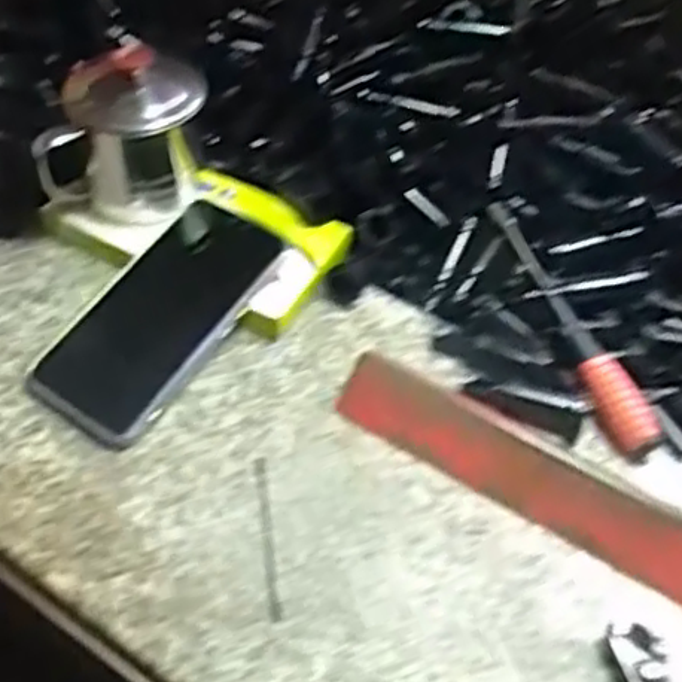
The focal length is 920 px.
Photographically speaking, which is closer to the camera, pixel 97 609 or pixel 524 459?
pixel 97 609

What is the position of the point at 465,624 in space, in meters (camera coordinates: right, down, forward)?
(0.055, 0.127, 0.441)

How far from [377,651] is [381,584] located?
0.032m

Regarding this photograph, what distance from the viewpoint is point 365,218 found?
573mm

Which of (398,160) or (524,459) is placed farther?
(398,160)

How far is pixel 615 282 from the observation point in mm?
548

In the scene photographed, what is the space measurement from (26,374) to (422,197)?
0.271 metres

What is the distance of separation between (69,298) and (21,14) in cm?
22.5

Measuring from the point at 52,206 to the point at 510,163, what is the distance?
0.966ft

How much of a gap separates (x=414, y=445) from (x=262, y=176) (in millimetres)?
208

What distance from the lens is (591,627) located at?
447 millimetres

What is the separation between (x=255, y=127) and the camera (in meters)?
0.633

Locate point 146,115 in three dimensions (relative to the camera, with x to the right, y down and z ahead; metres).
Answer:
(-0.112, -0.130, 0.511)

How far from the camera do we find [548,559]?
1.532 feet

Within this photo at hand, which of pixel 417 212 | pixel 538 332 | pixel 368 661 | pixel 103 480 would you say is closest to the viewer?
pixel 368 661

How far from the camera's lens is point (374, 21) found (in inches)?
24.85

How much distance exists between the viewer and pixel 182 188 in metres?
0.553

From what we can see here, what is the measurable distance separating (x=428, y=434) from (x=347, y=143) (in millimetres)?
211

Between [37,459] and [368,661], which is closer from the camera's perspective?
[368,661]

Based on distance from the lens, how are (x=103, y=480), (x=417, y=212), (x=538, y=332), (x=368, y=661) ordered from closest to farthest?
(x=368, y=661) → (x=103, y=480) → (x=538, y=332) → (x=417, y=212)

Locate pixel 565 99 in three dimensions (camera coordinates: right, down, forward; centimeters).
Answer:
(14.9, -16.2, 61.2)

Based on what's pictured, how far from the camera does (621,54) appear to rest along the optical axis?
650 mm

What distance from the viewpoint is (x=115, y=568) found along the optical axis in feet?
1.428
